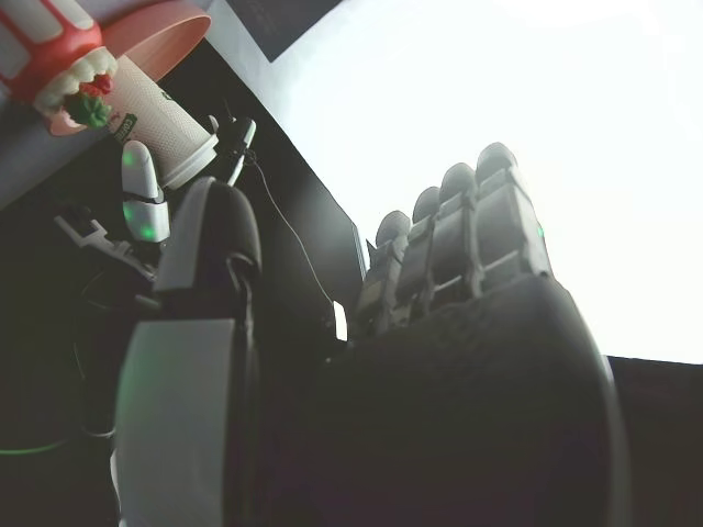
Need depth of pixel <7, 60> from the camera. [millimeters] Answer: ~179 mm
